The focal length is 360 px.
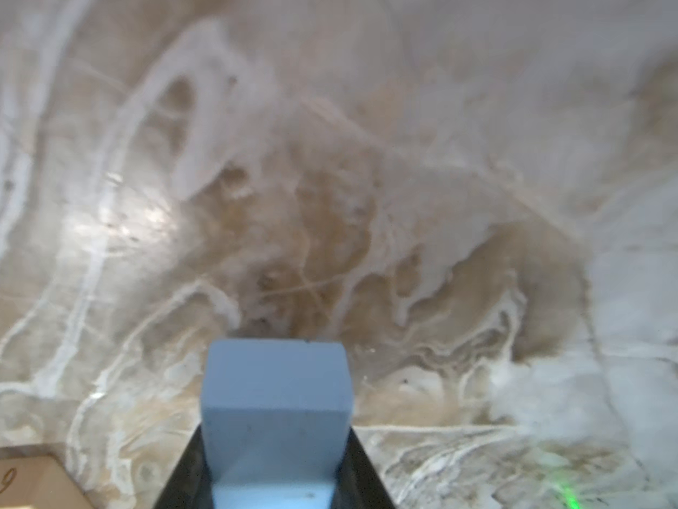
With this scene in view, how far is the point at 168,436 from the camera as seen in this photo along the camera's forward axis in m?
0.11

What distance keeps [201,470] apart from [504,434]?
0.10 meters

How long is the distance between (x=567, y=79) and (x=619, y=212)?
0.03m

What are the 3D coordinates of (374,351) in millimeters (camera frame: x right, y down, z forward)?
(8, 23, 99)

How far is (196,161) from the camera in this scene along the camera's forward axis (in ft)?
0.21

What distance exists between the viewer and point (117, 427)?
0.337ft

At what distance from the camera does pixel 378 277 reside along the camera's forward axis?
3.38 inches

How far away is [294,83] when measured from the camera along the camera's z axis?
0.06 m

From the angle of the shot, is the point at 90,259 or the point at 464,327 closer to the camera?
the point at 90,259

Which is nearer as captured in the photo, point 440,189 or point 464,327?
point 440,189

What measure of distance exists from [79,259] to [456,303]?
87 mm

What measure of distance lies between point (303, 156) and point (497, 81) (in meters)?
0.04

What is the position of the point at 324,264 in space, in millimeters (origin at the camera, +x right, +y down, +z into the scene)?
(-4, 2, 82)

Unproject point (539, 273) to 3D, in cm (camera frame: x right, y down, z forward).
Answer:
(4.4, 0.4, 9.2)

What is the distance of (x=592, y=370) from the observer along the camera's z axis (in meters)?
0.12

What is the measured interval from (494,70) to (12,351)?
4.82 inches

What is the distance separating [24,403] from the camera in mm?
92

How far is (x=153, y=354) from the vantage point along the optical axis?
0.09 metres

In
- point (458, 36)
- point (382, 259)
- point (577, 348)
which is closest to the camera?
point (458, 36)

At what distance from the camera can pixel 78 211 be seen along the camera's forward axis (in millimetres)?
65

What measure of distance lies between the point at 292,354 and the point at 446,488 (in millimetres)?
101

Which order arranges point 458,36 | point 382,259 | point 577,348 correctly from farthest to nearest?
point 577,348 > point 382,259 > point 458,36

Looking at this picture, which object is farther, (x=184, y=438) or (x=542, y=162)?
(x=184, y=438)
